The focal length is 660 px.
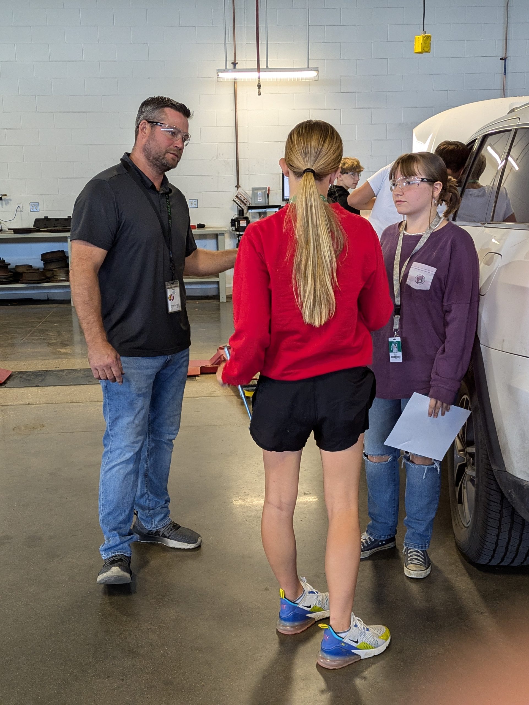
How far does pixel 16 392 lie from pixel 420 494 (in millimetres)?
3710

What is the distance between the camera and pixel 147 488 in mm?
2873

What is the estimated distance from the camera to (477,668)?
2037 mm

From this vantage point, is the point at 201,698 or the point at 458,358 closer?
the point at 201,698

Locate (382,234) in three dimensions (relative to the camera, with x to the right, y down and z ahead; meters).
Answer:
(0.48, -0.48, 2.70)

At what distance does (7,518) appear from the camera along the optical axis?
10.3ft

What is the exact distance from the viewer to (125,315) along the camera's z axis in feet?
8.40

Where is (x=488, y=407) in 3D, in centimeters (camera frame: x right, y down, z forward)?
(75, 18, 221)

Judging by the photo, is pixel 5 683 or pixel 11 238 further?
pixel 11 238

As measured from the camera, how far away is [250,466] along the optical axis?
3.70 m

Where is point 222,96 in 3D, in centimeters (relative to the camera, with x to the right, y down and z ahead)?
(-61, -370, 956)

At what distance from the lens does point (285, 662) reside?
82.5 inches

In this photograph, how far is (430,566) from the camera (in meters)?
2.62

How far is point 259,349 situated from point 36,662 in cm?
126

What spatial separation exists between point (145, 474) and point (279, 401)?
44.9 inches

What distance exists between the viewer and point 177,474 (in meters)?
3.64

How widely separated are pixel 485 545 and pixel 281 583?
31.7 inches

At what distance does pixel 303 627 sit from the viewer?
2.25 meters

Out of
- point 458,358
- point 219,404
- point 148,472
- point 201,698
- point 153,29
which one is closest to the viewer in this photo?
point 201,698

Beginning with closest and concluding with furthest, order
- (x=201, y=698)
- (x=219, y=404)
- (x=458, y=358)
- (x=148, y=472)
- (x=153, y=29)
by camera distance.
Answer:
1. (x=201, y=698)
2. (x=458, y=358)
3. (x=148, y=472)
4. (x=219, y=404)
5. (x=153, y=29)

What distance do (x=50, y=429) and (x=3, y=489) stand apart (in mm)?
946

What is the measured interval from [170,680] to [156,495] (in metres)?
0.98
